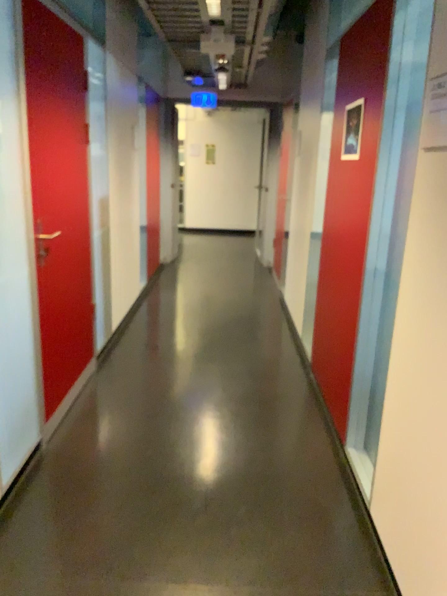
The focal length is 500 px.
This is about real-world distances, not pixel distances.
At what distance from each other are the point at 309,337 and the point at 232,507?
1.96 meters

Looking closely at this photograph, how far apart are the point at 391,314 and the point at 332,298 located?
0.80 m

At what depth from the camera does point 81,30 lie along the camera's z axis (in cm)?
276

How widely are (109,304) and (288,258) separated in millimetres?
1808

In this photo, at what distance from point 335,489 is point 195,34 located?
133 inches

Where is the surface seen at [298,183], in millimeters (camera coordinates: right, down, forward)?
(689, -982, 4590)

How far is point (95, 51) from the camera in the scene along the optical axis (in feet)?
9.87

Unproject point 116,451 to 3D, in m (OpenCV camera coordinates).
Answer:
(-0.53, 0.80, 2.50)

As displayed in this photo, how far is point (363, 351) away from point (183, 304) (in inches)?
110

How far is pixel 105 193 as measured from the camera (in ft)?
11.4

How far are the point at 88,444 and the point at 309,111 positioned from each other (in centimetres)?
328

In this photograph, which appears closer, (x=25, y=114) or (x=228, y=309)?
(x=25, y=114)

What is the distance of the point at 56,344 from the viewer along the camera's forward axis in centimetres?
261

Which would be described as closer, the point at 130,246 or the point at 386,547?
the point at 386,547

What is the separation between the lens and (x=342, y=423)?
271 centimetres

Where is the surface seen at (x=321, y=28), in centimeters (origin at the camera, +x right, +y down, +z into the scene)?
(80, -213, 405)

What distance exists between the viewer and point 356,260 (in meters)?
2.59

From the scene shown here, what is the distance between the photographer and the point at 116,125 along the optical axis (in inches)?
146

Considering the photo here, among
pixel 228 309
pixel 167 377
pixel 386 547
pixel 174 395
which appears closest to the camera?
pixel 386 547

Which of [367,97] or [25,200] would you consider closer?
[25,200]

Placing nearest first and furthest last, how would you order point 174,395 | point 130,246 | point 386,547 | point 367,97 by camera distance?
point 386,547 < point 367,97 < point 174,395 < point 130,246

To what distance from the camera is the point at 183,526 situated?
2023 mm

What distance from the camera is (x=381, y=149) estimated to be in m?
2.15
